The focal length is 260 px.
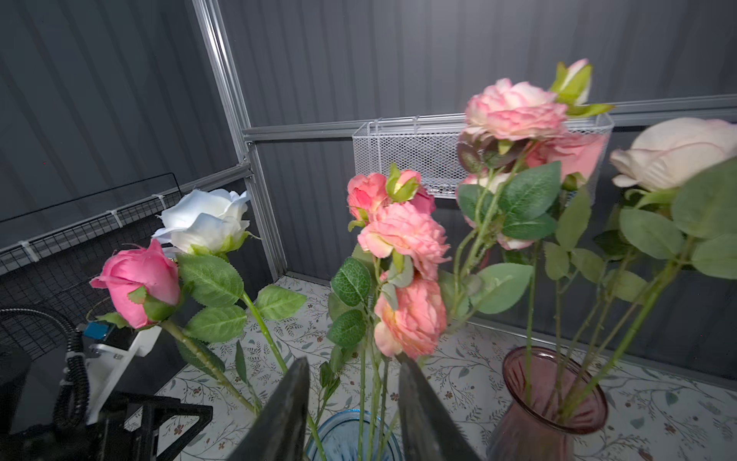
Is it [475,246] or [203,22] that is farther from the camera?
[203,22]

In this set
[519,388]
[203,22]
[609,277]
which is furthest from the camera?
[203,22]

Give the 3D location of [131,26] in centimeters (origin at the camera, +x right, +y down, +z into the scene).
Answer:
(-46.8, -39.1, 54.2)

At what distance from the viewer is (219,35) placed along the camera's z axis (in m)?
0.676

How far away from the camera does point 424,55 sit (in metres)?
0.496

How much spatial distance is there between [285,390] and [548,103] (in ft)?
0.757

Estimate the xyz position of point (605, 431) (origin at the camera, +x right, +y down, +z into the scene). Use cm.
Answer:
(42.0, 32.4, 43.2)

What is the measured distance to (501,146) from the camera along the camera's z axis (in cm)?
19.9

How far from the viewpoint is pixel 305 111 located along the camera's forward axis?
670 millimetres

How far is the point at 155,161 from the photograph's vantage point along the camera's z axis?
1.969ft

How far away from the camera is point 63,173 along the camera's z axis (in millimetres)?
472

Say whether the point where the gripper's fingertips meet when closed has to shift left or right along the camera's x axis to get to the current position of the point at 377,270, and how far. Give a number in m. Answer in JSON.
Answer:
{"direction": "right", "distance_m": 0.022}

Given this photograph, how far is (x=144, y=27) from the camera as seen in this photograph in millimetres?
560

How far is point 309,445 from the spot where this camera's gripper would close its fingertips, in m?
0.253

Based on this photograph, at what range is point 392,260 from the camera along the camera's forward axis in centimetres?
22.2

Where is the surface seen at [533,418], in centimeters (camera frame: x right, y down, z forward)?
(19.2, 19.5, 27.7)

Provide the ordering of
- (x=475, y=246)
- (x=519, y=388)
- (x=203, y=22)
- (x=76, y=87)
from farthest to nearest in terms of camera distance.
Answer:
1. (x=203, y=22)
2. (x=76, y=87)
3. (x=519, y=388)
4. (x=475, y=246)

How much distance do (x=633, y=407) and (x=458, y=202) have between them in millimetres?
555

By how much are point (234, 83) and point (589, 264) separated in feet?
2.812

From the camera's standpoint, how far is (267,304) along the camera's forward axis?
0.828ft

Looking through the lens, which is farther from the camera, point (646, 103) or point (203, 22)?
point (203, 22)

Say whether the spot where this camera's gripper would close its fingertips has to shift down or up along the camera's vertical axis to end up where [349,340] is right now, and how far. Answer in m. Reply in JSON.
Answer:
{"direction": "down", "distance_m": 0.045}

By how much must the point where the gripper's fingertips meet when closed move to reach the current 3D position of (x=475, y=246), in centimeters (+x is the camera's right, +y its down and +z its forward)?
(10.6, -3.3, 13.1)

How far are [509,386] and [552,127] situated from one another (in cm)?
27.9

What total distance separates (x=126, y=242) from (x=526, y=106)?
725 millimetres

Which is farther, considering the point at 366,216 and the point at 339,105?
the point at 339,105

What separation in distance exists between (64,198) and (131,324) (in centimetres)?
47.6
